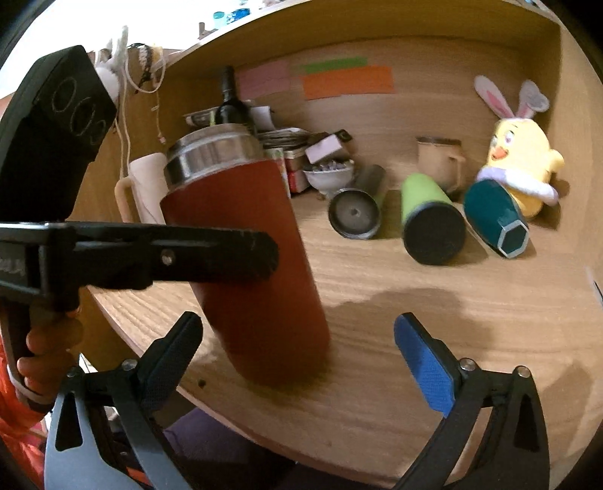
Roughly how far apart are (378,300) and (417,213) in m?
0.085

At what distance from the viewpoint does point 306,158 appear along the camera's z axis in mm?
461

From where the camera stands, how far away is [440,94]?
0.323m

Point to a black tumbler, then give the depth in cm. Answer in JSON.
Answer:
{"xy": [358, 211], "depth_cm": 26.6}

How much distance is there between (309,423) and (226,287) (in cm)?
8.3

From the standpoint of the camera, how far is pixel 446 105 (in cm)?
32.9

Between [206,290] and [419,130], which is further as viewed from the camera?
[419,130]

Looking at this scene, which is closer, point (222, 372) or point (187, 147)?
point (187, 147)

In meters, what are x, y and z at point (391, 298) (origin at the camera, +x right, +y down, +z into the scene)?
(0.076, 0.039, 0.176)

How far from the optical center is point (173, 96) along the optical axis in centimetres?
40.6

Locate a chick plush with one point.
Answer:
(520, 166)

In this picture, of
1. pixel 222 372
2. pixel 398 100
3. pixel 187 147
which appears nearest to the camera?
pixel 187 147

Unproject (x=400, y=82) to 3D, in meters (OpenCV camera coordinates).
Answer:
(0.209, -0.342, 0.350)

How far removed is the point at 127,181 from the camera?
1.050ft

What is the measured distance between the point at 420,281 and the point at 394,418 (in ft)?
0.419

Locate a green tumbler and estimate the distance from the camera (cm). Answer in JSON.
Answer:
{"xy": [430, 219], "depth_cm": 18.5}

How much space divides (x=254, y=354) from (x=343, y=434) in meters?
0.062

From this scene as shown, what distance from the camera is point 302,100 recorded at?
0.462 meters

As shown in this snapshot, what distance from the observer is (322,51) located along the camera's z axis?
376mm

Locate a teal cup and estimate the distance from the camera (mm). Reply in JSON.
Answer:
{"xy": [494, 219], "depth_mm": 185}

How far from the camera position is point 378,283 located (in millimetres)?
195
